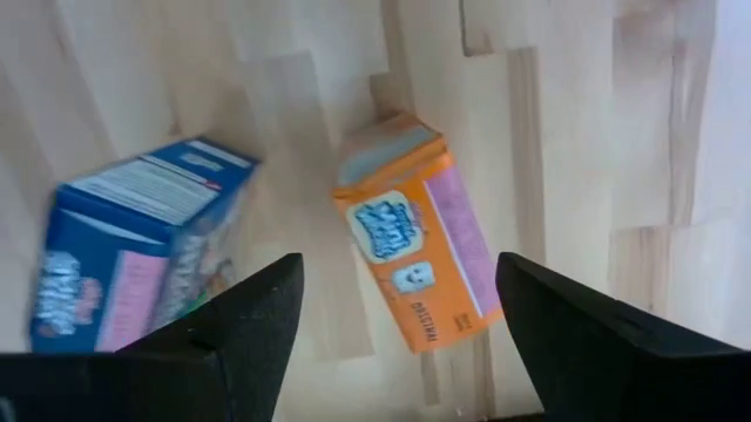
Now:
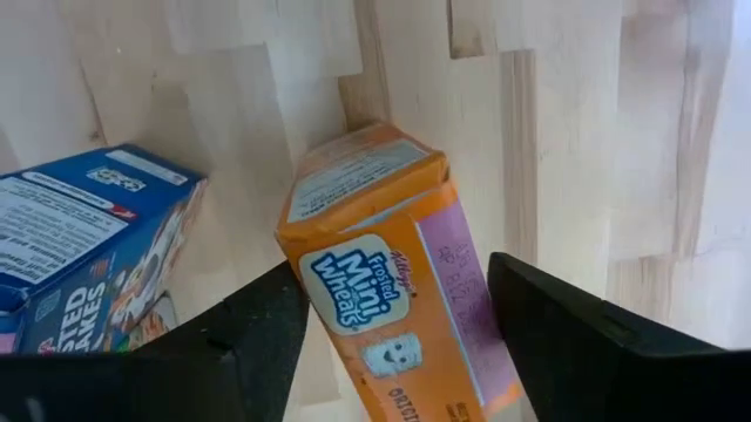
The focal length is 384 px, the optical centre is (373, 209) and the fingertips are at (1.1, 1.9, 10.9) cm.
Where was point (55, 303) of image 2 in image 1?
[183, 242]
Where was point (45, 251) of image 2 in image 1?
[174, 207]
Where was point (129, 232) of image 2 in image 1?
[220, 200]
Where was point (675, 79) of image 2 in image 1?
[664, 67]
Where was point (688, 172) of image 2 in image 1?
[680, 149]
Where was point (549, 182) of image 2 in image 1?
[553, 160]
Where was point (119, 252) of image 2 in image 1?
[214, 213]
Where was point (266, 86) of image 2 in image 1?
[311, 86]
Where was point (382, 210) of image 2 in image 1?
[401, 174]
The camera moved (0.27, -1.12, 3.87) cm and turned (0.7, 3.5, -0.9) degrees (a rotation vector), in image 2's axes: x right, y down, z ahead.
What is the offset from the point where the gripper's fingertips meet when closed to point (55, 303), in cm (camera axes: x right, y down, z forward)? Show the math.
In image 1: (183, 242)
Lens distortion: small
Corrected for the turn = (183, 242) rotated by (-0.7, -3.5, 0.9) degrees = (152, 245)
Shift in x = 152 − 55 = 97 px
Pixels from centre = 152 − 373 = -221 px
Depth = (focal length × move right − pixels from centre × move ahead) / shift = (384 × 0.27 − (-221) × 3.87) / 97 = (103.68 − (-855.27)) / 97 = 958.95 / 97 = 9.9 cm
Right of the camera = (x − centre x) × depth / focal length = (55 − 373) × 9.9 / 384 = -8.2 cm
Down from the camera = (y − centre y) × depth / focal length = (303 − 209) × 9.9 / 384 = 2.4 cm
Offset = (right, down, depth) − fingertips = (-8.2, 2.4, 9.9) − (1.1, 1.9, 10.9) = (-9.3, 0.5, -1.0) cm
Would the fingertips close on that exact spot? no
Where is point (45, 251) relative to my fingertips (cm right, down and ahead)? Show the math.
In image 1: (174, 207)
Lens distortion: small
Corrected for the turn = (174, 207) rotated by (-0.7, -3.5, 0.9) degrees = (143, 208)
Shift in x = 143 − 45 = 98 px
Pixels from centre = 143 − 373 = -230 px
Depth = (focal length × move right − pixels from centre × move ahead) / shift = (384 × 0.27 − (-230) × 3.87) / 98 = (103.68 − (-890.1)) / 98 = 993.78 / 98 = 10.1 cm
Right of the camera ≈ -8.8 cm
Down from the camera ≈ 1.1 cm
Offset = (right, down, depth) − fingertips = (-8.8, 1.1, 10.1) − (1.1, 1.9, 10.9) = (-9.9, -0.8, -0.8) cm
Would the fingertips close on that exact spot? no
